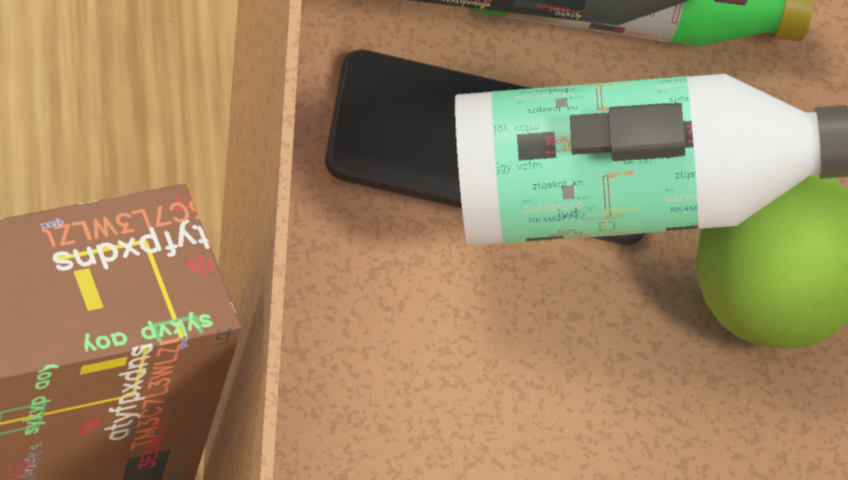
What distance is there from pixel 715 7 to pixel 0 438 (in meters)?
0.443

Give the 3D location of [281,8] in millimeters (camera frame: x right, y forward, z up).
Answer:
(-56, 1335, 91)

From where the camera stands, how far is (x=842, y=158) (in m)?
1.392

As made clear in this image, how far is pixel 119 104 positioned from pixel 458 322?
0.177 metres

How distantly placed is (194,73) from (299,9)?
19.4cm

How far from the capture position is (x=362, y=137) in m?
1.478

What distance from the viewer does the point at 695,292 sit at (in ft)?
4.855

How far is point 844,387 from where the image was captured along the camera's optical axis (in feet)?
4.818

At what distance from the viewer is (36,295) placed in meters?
1.215

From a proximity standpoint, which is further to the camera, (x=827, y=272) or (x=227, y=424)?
(x=827, y=272)

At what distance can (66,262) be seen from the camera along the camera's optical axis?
1225 mm

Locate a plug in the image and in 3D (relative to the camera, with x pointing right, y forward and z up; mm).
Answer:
(630, 132), at (83, 1366, 43)

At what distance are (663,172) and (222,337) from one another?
237mm

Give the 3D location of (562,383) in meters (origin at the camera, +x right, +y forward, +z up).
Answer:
(0.059, 1.439, -0.061)

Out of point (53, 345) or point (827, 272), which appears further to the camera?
point (827, 272)

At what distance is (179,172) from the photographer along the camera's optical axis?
57.53 inches

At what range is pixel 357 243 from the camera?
145.7 centimetres
